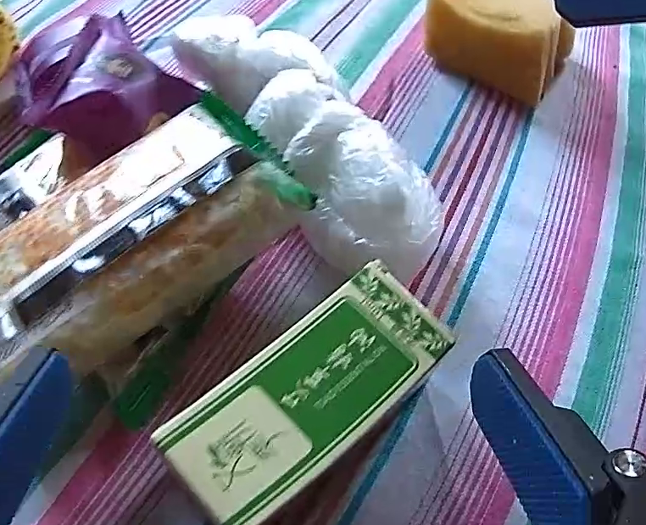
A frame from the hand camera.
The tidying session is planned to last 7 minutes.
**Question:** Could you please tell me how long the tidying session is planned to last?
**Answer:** 7 minutes

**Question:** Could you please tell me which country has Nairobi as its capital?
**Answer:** Kenya

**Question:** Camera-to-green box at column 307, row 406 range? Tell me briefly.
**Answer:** 11.4 centimetres, roughly.

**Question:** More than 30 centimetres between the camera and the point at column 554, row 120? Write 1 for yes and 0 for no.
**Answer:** 0

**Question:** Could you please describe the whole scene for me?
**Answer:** Several items are laid out on a striped, multicoloured cloth, including a green and cream box, clear packets with green ends, a purple wrapper and a bundle of white plastic. A yellowish-orange block sits near the top. Parts of a blue and black gripper show at the edges.

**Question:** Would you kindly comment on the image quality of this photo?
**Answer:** The photo is bright enough to see the objects, but it looks somewhat soft and grainy.

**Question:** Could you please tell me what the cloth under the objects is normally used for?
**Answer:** Covering a table

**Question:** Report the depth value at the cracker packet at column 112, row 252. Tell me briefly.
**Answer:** Looks like 12.3 centimetres.

